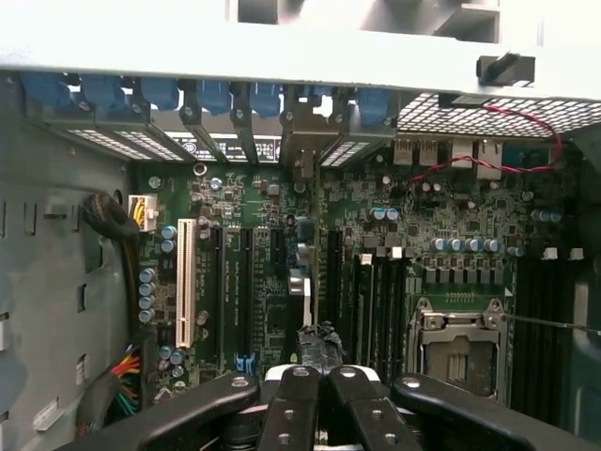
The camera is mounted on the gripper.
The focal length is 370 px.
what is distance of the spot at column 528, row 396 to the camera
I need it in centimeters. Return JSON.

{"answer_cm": 27.8}

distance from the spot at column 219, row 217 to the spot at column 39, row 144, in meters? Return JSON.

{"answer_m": 0.120}

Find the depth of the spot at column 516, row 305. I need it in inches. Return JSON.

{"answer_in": 10.9}

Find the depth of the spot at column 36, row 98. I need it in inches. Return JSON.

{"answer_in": 5.5}

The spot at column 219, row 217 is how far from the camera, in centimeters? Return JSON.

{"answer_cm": 25.9}

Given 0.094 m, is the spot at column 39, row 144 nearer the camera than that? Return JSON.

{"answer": false}

